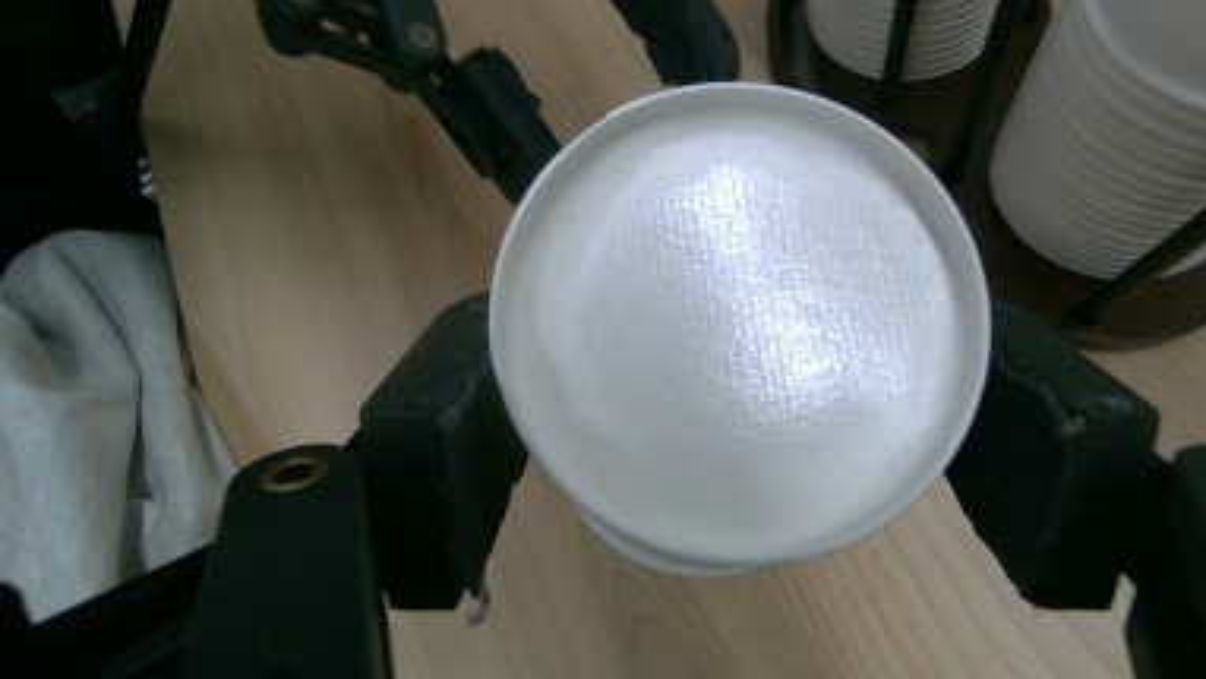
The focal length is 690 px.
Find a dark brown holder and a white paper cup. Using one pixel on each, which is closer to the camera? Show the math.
Dark brown holder: pixel (904, 102), depth ~ 25.6 cm
White paper cup: pixel (740, 323), depth ~ 7.8 cm
Compare the depths: 7.8 < 25.6
Closer: white paper cup
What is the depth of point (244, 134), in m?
0.330
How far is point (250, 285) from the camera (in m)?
0.296
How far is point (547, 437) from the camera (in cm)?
7.6
